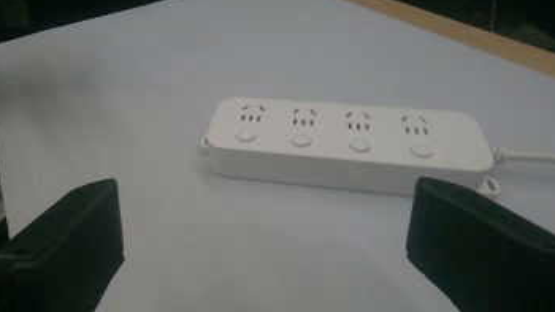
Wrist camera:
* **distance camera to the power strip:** 247 mm
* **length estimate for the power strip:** 200 mm
